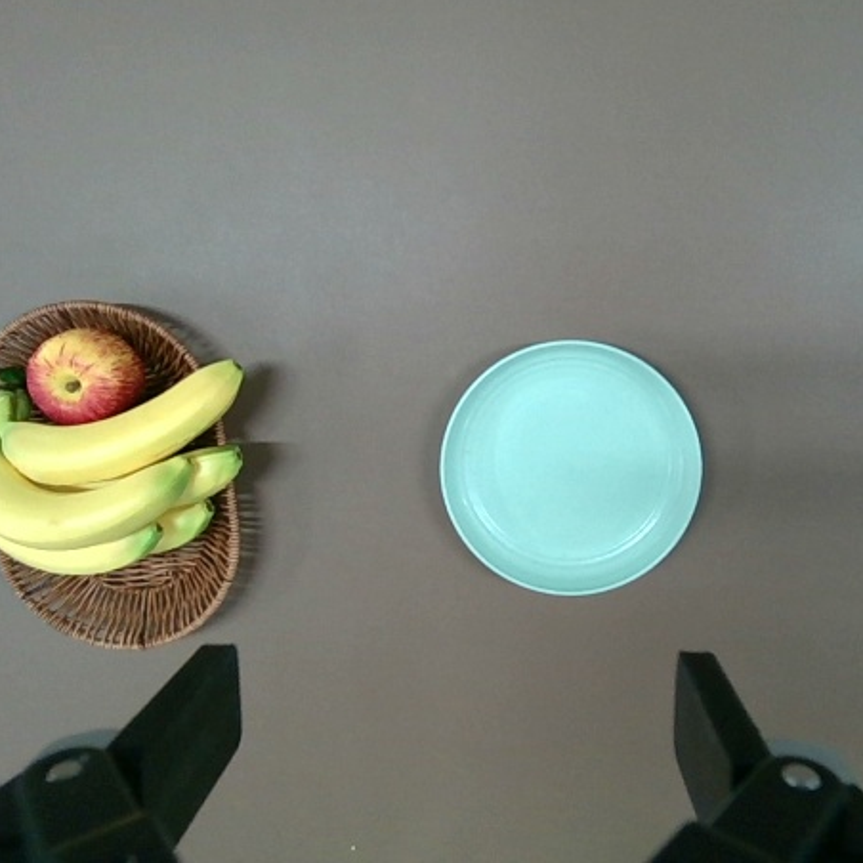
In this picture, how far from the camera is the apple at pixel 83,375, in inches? Roughly 20.6 inches
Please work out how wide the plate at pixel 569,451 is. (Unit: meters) Roughly 0.198 meters
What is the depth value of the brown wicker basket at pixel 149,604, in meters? Roughly 0.609 meters
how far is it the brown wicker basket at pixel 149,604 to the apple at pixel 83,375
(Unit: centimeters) Roughly 20.4 centimeters
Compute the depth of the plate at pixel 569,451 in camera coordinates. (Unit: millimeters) Roughly 582 millimeters
